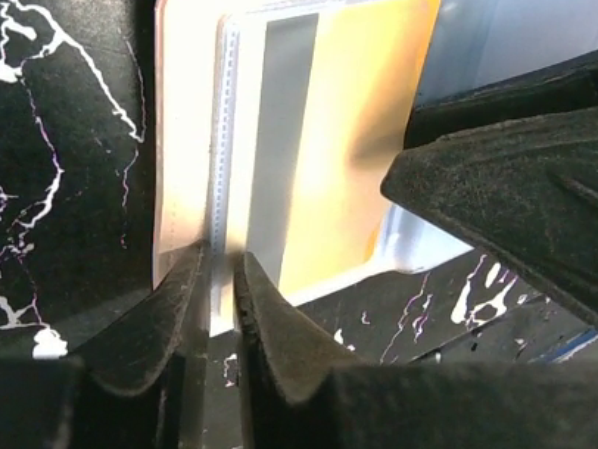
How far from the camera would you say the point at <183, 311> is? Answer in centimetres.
Depth: 10 cm.
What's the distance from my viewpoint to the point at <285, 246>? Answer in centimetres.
The depth is 16 cm.
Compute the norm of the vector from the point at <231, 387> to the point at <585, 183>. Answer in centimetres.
Around 12 cm, point to point.
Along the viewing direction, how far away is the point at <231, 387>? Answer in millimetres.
Its depth is about 194 mm.
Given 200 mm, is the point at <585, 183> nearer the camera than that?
Yes.
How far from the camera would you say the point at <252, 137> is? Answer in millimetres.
Approximately 130 mm.
